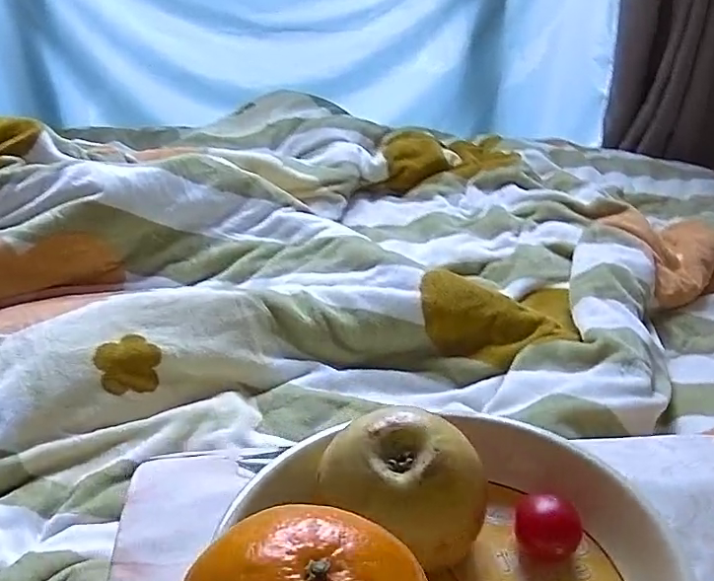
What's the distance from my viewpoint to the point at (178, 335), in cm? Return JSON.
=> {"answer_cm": 69.6}
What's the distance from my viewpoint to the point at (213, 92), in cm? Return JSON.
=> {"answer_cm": 146.3}
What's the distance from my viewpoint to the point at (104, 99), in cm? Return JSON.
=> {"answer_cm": 144.7}
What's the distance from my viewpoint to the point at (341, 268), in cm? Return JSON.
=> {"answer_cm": 81.5}
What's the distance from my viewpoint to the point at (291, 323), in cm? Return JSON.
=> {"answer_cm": 73.1}
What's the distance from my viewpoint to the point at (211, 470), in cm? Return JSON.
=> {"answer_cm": 35.2}
